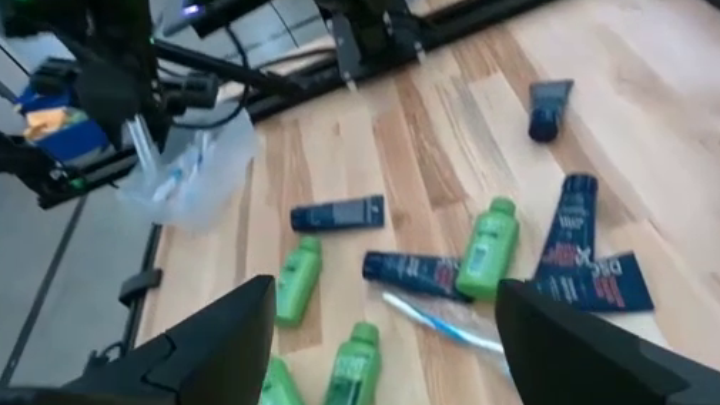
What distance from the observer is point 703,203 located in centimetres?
38.9

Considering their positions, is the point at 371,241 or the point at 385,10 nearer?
the point at 371,241

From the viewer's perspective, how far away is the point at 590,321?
0.270ft

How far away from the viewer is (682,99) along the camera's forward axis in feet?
1.53

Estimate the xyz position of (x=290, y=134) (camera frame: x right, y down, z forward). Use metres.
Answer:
(-0.102, -0.098, 0.677)

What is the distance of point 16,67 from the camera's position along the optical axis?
3.65 meters

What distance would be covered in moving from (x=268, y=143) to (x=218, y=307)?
0.62 metres

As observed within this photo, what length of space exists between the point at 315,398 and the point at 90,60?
369 mm

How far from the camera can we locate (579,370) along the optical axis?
75 millimetres

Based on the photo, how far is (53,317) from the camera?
1.95 meters

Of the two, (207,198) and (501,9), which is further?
(501,9)

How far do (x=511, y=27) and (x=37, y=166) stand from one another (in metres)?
0.77

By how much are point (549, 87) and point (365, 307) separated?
0.32 metres

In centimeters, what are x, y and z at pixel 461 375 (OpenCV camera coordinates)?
(8.0, 13.7, 36.6)

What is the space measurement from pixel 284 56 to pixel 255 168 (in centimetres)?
27.9

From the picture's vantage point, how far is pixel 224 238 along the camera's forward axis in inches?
22.78

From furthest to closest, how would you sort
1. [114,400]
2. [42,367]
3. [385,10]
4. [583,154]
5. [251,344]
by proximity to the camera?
[42,367] → [385,10] → [583,154] → [251,344] → [114,400]

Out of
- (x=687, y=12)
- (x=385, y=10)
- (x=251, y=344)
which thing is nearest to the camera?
(x=251, y=344)

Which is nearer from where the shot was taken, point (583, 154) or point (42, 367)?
point (583, 154)

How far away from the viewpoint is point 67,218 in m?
2.47

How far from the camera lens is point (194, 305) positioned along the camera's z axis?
521 mm

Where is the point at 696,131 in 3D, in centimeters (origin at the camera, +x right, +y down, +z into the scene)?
(30.9, -6.5, 43.7)

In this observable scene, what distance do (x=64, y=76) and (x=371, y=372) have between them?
0.41 metres
